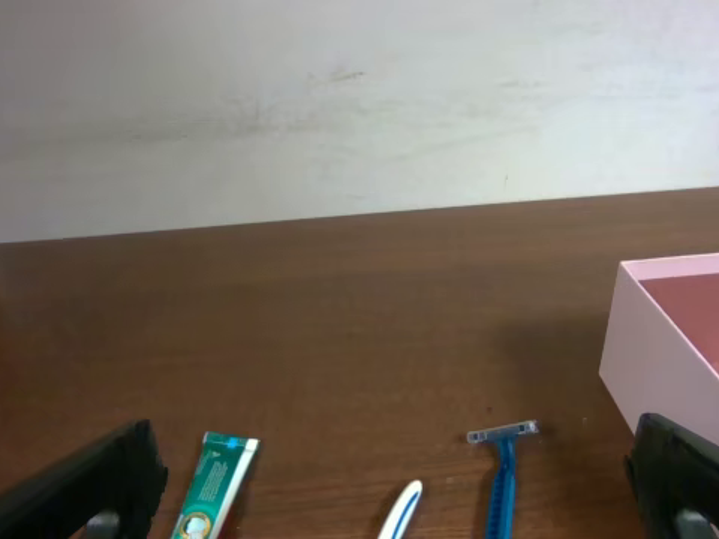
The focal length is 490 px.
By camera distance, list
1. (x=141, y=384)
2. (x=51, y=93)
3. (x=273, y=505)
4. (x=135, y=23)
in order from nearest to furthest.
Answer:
1. (x=273, y=505)
2. (x=141, y=384)
3. (x=135, y=23)
4. (x=51, y=93)

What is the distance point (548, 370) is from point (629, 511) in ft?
0.37

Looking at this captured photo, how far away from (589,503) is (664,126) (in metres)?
0.48

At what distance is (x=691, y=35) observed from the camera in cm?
50.0

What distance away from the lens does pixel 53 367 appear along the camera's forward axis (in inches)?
16.47

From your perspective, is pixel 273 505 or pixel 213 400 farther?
pixel 213 400

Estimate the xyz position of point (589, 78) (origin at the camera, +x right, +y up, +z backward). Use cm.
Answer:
(26.0, 21.6, -52.8)

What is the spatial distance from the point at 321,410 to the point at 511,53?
1.399 ft

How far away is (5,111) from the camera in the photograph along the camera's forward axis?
0.56 metres

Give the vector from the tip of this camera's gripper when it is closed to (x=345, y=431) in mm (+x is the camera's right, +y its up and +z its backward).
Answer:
(-16, -72, -224)

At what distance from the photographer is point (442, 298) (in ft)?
1.44

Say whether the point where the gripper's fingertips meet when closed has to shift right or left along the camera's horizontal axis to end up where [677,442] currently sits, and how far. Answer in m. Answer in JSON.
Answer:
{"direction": "right", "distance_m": 0.046}

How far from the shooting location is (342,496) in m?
0.28

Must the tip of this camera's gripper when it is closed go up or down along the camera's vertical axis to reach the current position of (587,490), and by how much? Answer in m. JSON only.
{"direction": "down", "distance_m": 0.089}

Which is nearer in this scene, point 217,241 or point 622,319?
point 622,319

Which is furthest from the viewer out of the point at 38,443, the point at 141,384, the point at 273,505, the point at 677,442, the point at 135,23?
the point at 135,23

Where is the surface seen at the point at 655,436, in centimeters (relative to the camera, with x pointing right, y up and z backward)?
(5.3, -3.0, -8.2)

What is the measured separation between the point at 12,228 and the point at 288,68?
16.16 inches

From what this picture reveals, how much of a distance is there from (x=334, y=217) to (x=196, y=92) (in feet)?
0.69

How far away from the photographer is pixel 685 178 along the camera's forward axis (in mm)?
580

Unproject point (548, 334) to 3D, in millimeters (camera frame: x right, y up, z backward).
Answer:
(152, -52, -379)

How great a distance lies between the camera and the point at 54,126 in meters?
0.57

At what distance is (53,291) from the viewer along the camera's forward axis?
0.54 metres

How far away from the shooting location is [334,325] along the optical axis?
0.42 m

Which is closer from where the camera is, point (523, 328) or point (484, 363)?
point (484, 363)

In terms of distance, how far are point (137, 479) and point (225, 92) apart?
525 millimetres

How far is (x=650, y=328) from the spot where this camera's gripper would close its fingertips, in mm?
219
